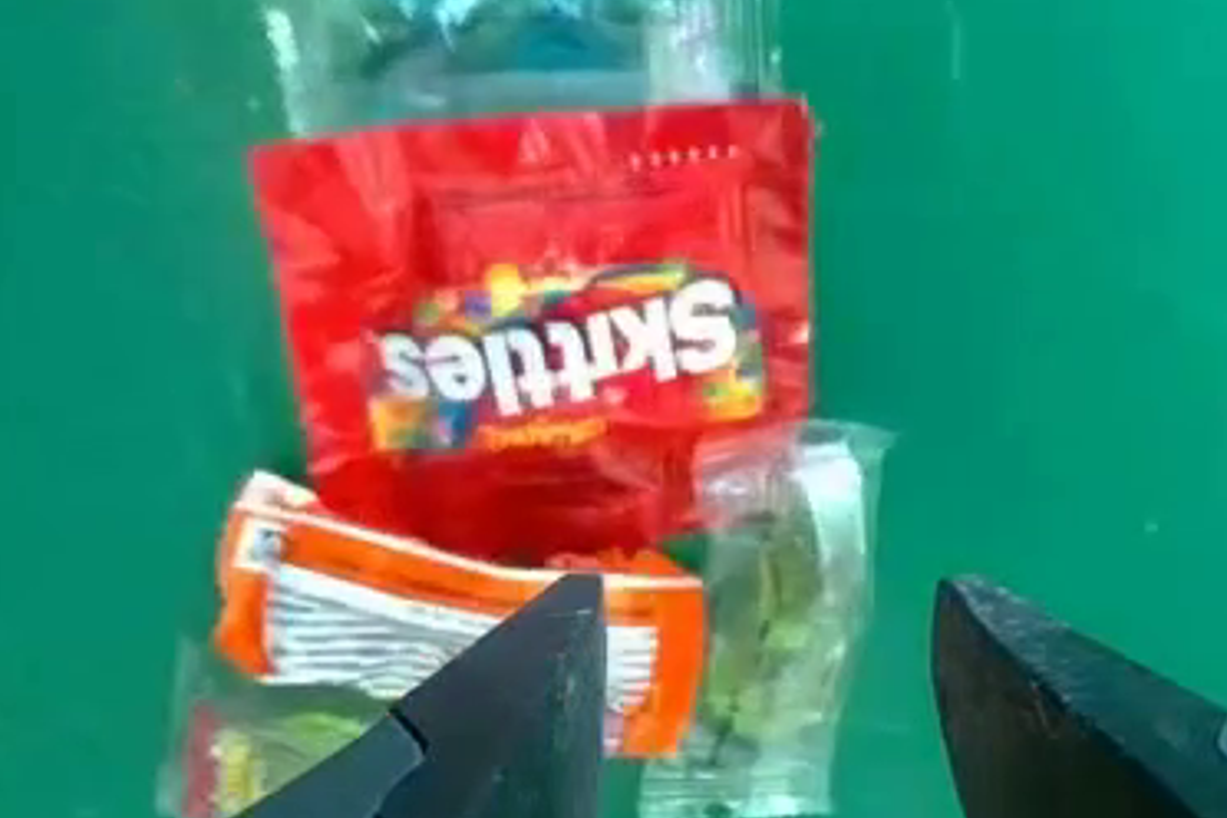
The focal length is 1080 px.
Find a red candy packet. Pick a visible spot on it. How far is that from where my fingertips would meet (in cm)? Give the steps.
Where the fingertips would meet: pixel (800, 639), depth ≈ 10.9 cm
Red candy packet: pixel (545, 265), depth ≈ 16.2 cm
Forward = object depth - fingertip depth = 16.2 - 10.9 = 5.3 cm
Right of the fingertips ≈ -3.3 cm
Down from the fingertips ≈ -4.7 cm
Straight-line distance = sqrt(forward^2 + right^2 + down^2) = sqrt(5.3^2 + (-3.3)^2 + (-4.7)^2) = 7.8 cm
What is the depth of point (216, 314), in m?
0.171
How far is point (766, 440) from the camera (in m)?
0.177
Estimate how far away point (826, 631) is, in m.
0.186
